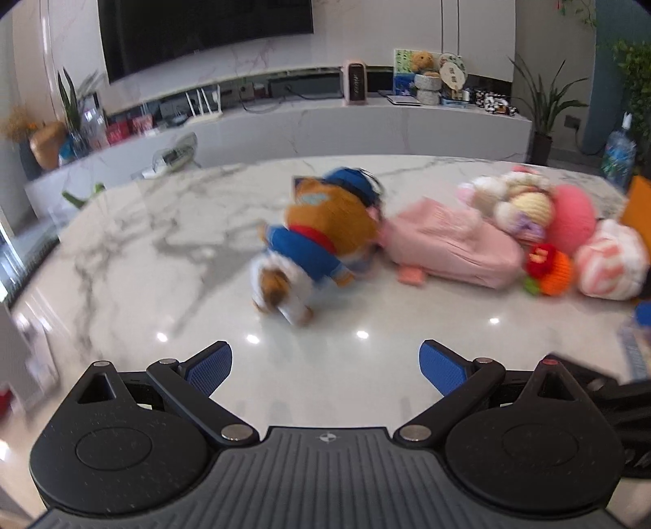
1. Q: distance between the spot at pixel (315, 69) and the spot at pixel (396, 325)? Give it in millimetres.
~1590mm
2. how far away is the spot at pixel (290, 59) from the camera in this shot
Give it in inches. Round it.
~51in
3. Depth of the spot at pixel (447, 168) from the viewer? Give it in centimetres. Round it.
~44cm
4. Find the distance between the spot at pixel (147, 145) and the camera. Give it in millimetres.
~1309mm
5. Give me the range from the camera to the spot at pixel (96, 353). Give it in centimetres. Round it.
~21cm
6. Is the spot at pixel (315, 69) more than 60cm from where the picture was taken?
yes
